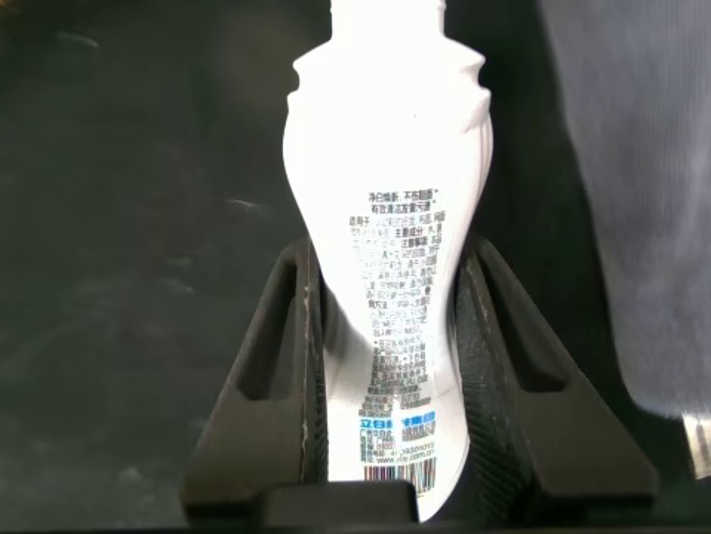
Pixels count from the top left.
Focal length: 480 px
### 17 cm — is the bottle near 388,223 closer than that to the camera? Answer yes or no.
Yes.

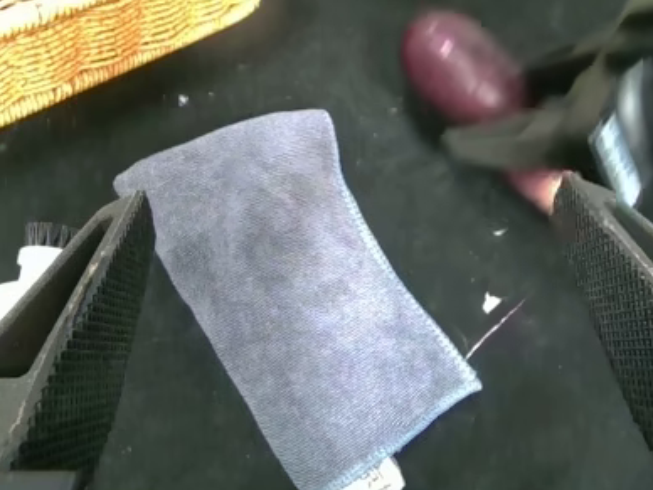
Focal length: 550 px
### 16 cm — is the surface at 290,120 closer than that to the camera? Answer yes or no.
No.

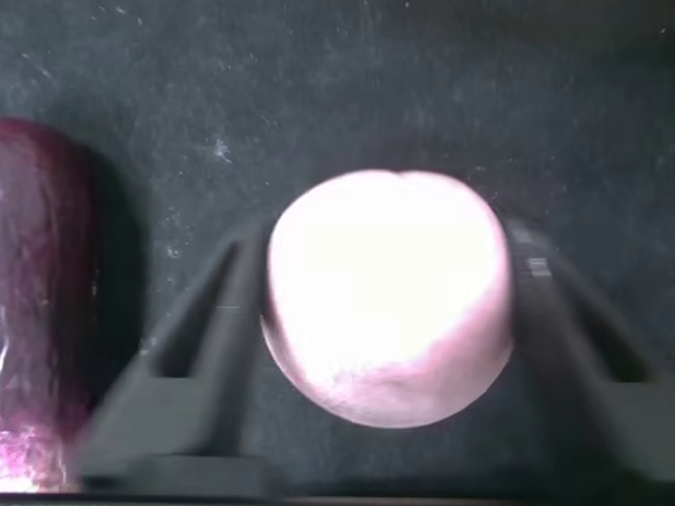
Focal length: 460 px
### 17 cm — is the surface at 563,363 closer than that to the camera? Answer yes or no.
Yes.

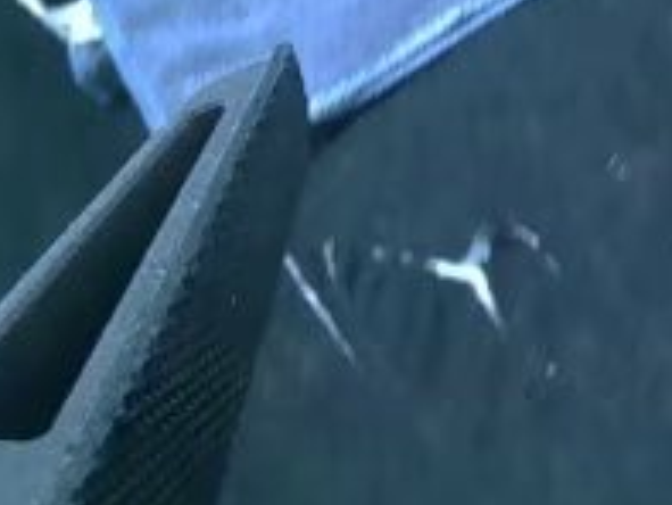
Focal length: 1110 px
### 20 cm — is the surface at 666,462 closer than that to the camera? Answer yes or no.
No.

